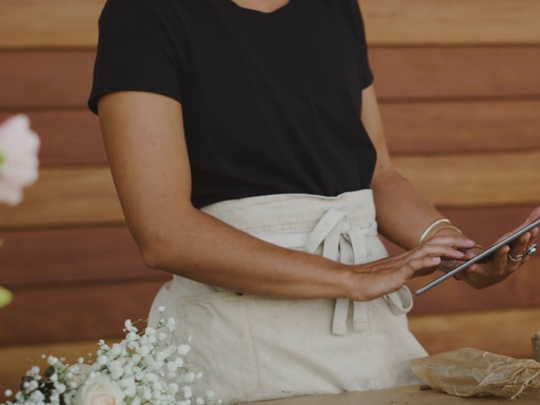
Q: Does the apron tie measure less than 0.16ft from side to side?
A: no
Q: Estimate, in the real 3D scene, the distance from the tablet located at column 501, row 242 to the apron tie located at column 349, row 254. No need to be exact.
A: approx. 1ft
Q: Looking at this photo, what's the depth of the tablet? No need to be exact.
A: approx. 6ft
